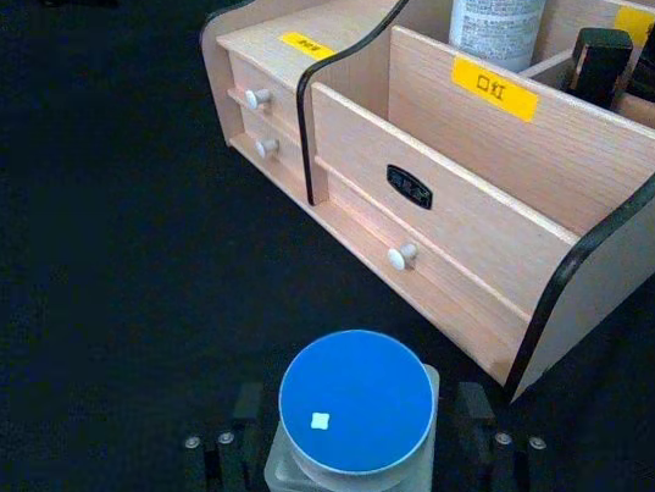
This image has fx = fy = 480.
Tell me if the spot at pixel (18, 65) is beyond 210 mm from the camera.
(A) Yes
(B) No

A

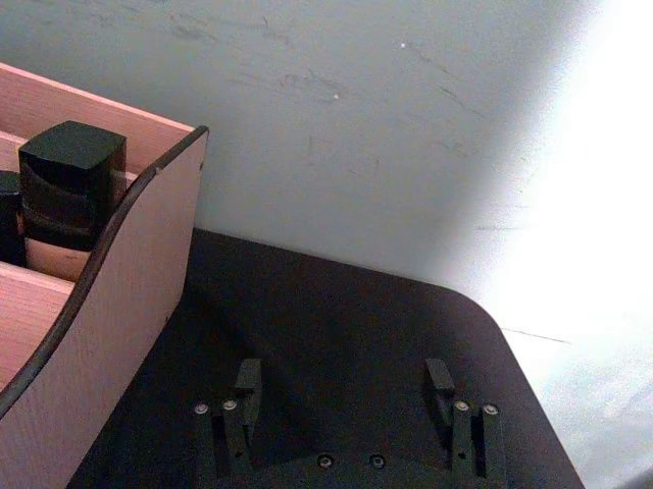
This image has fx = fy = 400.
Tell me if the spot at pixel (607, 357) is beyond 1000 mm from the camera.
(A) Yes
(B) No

B

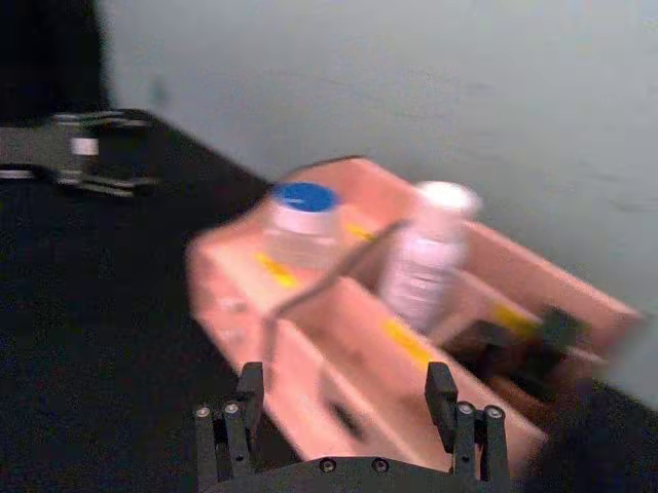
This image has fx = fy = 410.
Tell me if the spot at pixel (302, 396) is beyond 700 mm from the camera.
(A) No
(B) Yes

A

